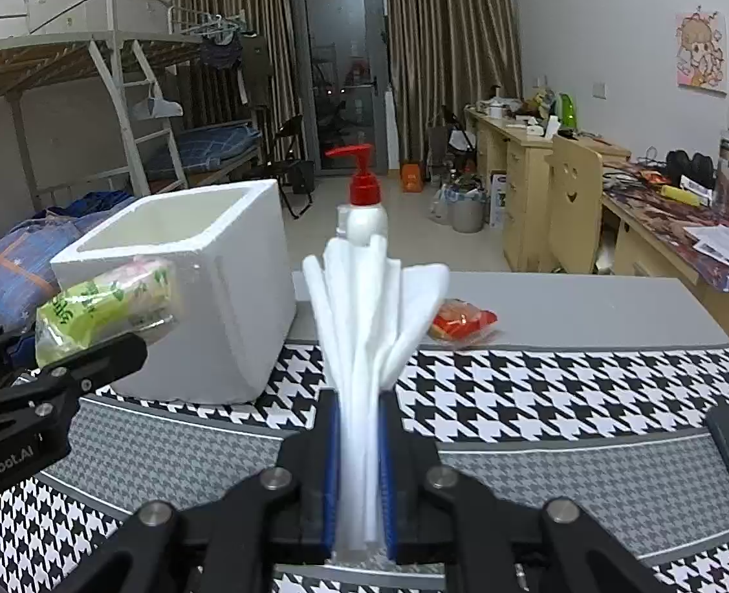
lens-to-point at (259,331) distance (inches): 13.6
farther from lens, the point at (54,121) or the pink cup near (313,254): not in view
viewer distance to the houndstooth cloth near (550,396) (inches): 12.7
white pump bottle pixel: (365,208)
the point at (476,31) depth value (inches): 115.5
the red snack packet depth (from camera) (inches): 15.4
